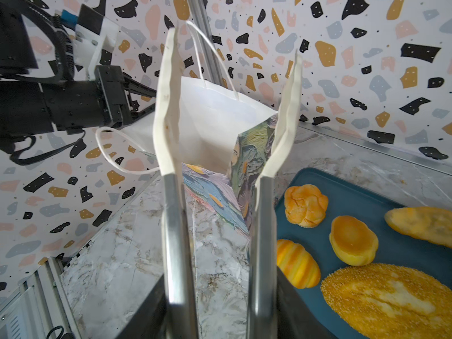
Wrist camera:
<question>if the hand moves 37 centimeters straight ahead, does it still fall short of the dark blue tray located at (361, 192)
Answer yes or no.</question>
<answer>No.</answer>
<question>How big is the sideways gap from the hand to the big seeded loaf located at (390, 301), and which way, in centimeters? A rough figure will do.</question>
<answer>23 centimeters to the right.</answer>
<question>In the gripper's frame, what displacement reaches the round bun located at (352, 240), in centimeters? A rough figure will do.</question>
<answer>22 centimeters to the right, 16 centimeters down, 17 centimeters forward.</answer>
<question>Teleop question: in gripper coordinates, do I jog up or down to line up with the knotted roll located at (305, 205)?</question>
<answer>Down.</answer>
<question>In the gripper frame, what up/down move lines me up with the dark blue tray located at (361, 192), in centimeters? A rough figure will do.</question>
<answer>15 centimeters down.</answer>
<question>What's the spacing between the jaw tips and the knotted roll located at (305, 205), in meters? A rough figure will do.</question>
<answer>0.34 meters.</answer>
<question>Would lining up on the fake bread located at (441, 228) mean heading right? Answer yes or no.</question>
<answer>Yes.</answer>
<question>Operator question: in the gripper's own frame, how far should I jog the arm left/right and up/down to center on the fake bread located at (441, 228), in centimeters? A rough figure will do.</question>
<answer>37 centimeters to the right, 14 centimeters down.</answer>
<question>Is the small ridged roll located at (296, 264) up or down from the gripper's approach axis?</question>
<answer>Down.</answer>
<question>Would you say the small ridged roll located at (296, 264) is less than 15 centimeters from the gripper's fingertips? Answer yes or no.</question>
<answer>No.</answer>
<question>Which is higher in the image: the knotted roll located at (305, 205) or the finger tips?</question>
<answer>The knotted roll located at (305, 205).</answer>
